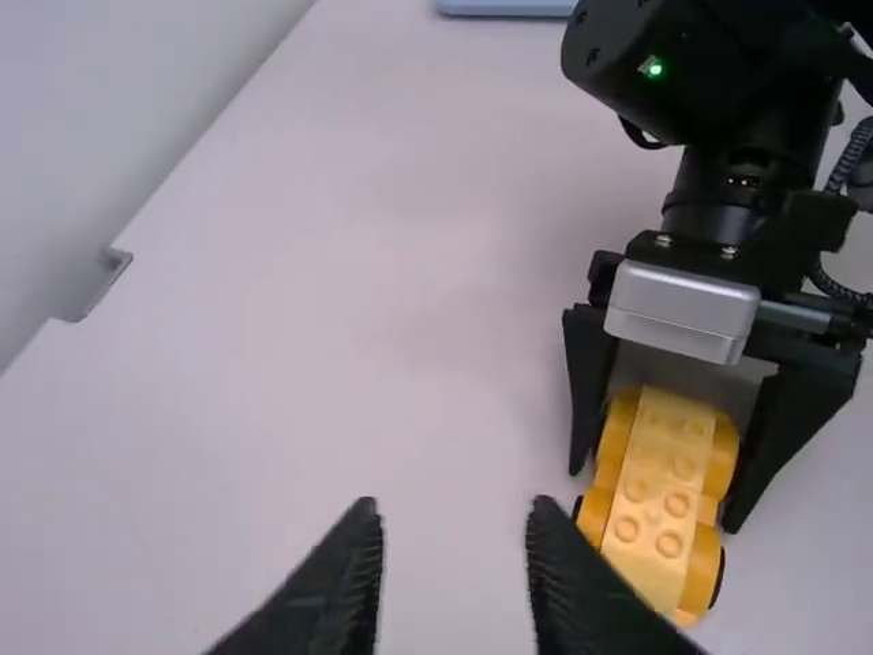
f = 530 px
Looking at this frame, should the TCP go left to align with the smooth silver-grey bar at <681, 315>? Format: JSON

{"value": false}

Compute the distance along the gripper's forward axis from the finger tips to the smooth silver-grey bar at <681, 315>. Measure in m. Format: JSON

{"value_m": 0.087}

